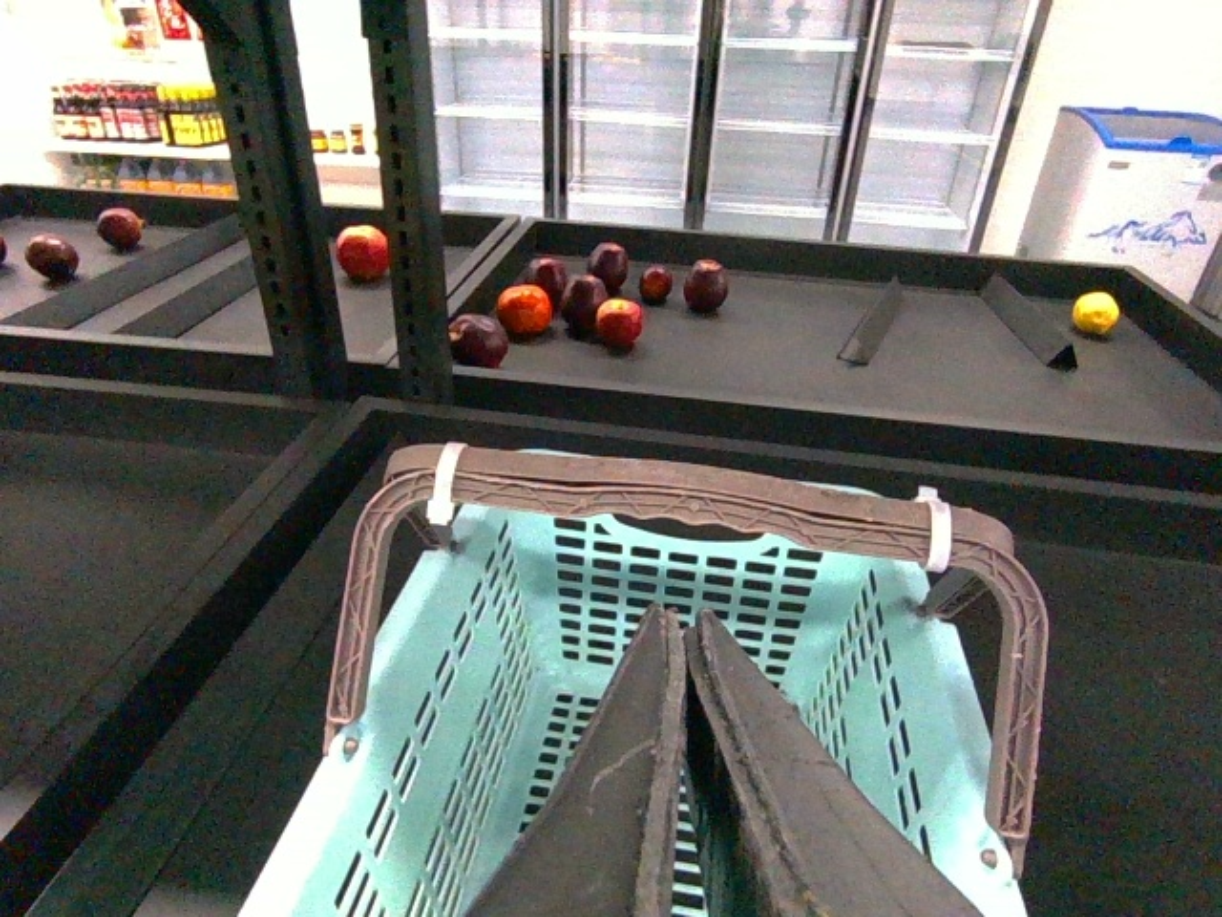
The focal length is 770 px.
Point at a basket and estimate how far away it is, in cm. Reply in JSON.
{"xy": [443, 759], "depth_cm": 6.3}
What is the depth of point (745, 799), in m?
0.066
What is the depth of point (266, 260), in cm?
80.6
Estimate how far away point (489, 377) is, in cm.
92.9
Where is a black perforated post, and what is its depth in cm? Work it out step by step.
Position in the image: (409, 157)
Opposite edges: (384, 202), (438, 197)
Apparent size = √((438 − 384)² + (202 − 197)²) = 54 px
Physical size ≈ 5.4 cm
Depth = focal length × physical size / apparent size = 770 × 5.4 / 54 = 77.0 cm
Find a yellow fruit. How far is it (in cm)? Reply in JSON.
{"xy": [1096, 314], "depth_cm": 127.4}
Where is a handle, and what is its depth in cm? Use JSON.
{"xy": [558, 486], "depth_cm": 31.7}
